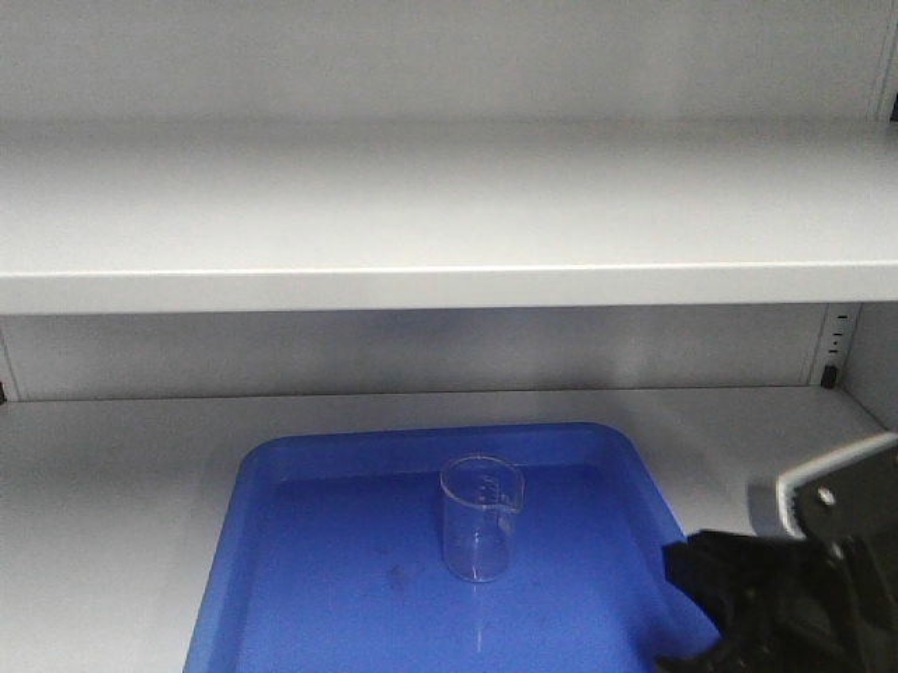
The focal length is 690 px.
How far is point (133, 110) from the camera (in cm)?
60.8
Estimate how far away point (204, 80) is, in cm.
60.3
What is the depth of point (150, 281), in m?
0.290
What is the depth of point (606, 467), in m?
0.601
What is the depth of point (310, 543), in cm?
53.1
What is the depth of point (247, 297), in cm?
29.3
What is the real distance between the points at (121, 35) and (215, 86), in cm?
8.2
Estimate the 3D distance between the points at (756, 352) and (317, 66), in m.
0.532
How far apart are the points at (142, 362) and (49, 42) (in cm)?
30.7
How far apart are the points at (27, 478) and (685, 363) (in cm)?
64.4
